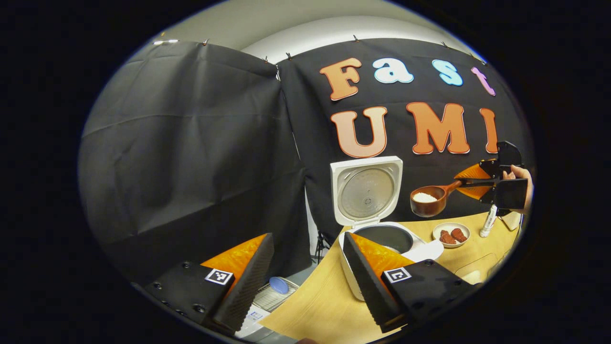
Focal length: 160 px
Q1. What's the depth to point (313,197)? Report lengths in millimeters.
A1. Approximately 1076 millimetres.

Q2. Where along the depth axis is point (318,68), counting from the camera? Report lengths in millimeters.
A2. Maybe 823 millimetres.

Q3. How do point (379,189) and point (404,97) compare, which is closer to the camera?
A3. point (379,189)

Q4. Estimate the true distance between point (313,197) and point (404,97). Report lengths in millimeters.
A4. Around 943 millimetres, point to point.

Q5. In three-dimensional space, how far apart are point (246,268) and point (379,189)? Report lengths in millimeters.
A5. They're about 476 millimetres apart.

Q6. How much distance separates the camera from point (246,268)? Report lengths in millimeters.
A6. About 78 millimetres.

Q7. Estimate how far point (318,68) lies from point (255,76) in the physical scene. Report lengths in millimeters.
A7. Roughly 441 millimetres.

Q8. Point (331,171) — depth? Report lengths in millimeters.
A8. About 432 millimetres.

